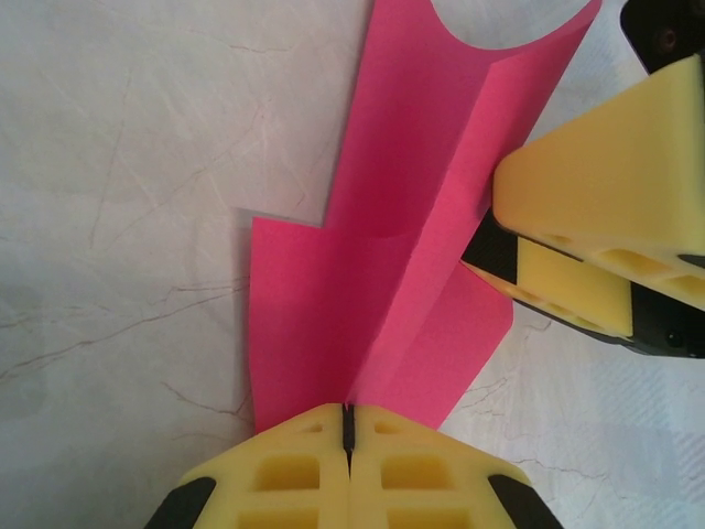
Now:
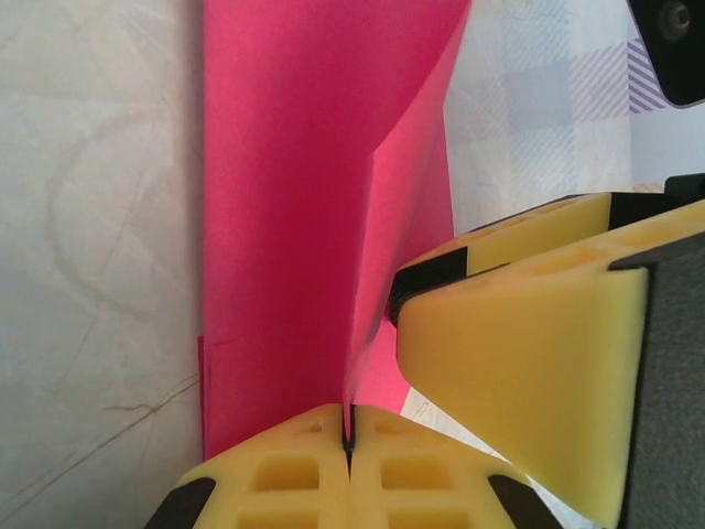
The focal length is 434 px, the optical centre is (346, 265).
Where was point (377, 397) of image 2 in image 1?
[465, 342]
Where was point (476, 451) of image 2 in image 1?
on the gripper
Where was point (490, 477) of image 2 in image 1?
on the gripper
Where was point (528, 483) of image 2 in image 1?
on the gripper
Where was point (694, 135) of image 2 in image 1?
out of view
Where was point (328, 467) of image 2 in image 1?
on the gripper
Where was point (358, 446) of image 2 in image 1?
on the gripper
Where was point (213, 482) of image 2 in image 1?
on the gripper
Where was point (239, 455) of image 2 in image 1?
on the gripper
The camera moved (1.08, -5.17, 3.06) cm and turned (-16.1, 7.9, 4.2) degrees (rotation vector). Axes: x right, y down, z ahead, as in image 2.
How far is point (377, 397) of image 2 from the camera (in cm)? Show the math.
Match in image 1: (465, 342)
Lens distortion: small
Without the rotation = (465, 342) rotated by (16.1, -7.9, -4.2) degrees = (402, 212)
Shift in y = 212 - 397 = -185 px
Pixels from centre = 212 - 265 = -53 px
Depth = (focal length * move down - pixels from centre * move ahead) / shift = (434 * (-5.17) - (-53) * 3.06) / (-185) = (-2243.78 - (-162.18)) / (-185) = -2081.6 / (-185) = 11.3 cm
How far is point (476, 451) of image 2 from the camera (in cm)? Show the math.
Match in image 1: it moves with the camera, so can't triangulate
Depth: about 6.9 cm
